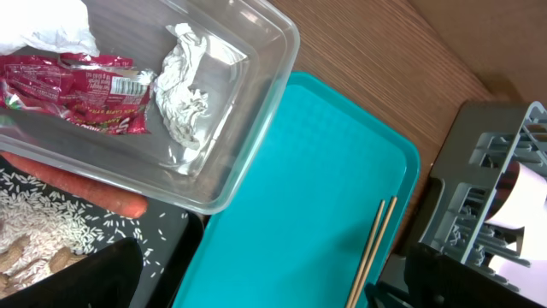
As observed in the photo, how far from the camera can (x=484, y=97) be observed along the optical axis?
54.1cm

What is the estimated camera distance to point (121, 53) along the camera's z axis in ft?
0.916

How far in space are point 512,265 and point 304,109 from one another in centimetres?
53.3

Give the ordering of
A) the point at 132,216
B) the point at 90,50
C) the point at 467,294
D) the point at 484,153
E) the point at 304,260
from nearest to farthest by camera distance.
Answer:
1. the point at 467,294
2. the point at 90,50
3. the point at 132,216
4. the point at 304,260
5. the point at 484,153

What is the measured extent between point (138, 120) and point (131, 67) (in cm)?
6.8

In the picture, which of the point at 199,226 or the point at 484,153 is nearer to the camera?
the point at 199,226

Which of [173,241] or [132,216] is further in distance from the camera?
[173,241]

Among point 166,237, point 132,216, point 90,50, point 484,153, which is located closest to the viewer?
point 90,50

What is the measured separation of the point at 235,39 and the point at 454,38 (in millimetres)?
383

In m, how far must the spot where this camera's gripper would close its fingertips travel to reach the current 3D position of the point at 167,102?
0.231

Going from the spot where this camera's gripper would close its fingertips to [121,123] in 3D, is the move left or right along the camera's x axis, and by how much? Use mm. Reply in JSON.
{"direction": "left", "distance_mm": 131}

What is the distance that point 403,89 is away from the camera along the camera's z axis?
1.483 feet

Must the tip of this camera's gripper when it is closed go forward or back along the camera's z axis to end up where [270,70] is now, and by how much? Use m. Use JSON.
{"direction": "forward", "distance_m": 0.172}

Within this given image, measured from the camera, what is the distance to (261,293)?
0.379 metres

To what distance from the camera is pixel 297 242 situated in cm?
39.4

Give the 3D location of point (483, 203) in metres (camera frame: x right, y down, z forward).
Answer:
(0.314, 0.073, 0.413)

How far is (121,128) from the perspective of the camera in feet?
0.778

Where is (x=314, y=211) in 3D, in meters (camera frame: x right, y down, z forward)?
(0.059, 0.082, 0.401)

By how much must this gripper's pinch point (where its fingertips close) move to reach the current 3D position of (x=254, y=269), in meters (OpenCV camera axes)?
(-0.026, 0.119, 0.275)

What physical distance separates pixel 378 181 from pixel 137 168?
349 mm

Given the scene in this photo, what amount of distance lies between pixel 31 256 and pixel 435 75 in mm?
601

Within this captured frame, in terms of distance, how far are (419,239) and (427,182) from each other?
0.105 metres

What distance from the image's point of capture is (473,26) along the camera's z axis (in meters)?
0.424

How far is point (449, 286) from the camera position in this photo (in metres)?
0.072

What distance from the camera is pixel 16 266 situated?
0.251m

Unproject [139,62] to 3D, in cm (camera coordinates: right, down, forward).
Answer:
(-14.0, -9.5, 28.7)

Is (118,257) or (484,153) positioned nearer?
(118,257)
